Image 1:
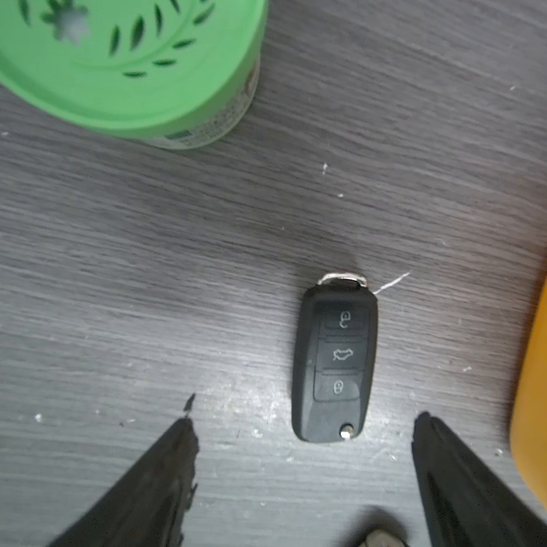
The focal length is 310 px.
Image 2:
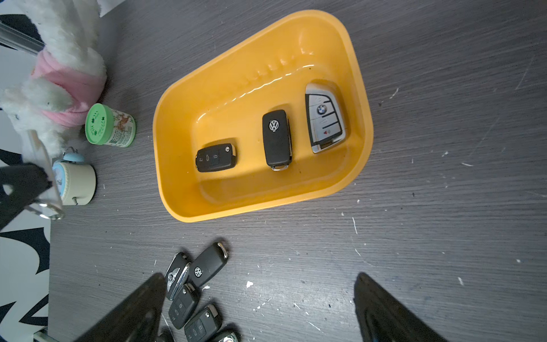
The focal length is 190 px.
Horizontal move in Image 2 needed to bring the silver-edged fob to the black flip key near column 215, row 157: left.
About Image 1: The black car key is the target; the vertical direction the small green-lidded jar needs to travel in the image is down.
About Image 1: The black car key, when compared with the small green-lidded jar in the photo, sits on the right.
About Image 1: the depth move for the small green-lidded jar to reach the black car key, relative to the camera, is farther
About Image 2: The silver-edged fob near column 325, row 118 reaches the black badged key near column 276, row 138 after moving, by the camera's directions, 5.2 cm left, 1.8 cm down and 2.0 cm forward.
